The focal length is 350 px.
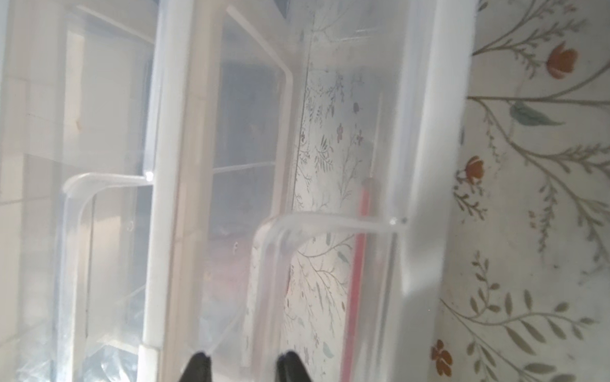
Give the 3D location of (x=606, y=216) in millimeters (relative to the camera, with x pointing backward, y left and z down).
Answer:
(-126, -92, 7)

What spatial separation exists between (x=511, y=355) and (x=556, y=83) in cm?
9.9

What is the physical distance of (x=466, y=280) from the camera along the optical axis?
182 mm

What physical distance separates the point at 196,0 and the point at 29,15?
67 millimetres

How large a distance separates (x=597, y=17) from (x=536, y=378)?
0.119m

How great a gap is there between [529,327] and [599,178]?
5.8cm

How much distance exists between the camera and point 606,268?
0.414 ft

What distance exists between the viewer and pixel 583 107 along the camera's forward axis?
0.433 feet

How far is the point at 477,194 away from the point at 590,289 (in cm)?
5.5

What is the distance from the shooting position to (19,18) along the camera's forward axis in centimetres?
10.2

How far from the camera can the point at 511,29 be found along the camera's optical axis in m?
0.158

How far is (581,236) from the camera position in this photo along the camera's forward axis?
13.2 cm

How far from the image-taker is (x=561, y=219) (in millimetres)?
139

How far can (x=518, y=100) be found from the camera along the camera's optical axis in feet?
0.508

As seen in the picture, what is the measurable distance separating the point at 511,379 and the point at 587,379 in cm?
3.1

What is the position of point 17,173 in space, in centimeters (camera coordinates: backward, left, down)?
(-11.3, 10.6, -0.6)

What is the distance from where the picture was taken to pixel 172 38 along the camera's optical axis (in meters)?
0.095

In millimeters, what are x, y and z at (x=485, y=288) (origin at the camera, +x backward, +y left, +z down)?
(-171, -78, 40)
